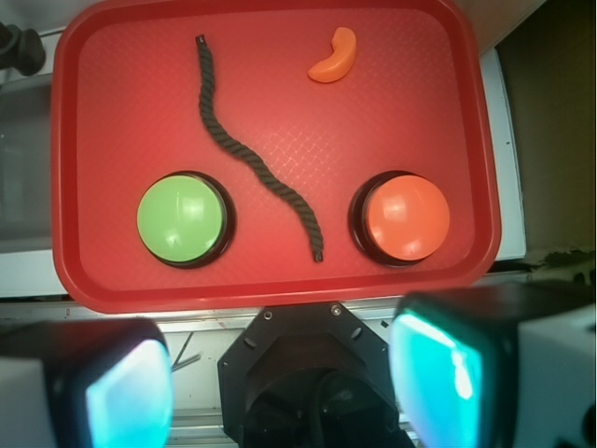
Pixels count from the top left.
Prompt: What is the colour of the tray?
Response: Red

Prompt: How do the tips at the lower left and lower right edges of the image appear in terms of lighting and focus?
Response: Blurred, with a bright cyan glow

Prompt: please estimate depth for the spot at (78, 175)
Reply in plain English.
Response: In this image, the depth of the spot at (78, 175) is roughly 0.285 m.

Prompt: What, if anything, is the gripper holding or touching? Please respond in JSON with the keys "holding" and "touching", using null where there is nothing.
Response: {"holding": null, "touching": null}

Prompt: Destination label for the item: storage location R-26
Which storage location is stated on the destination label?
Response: R-26

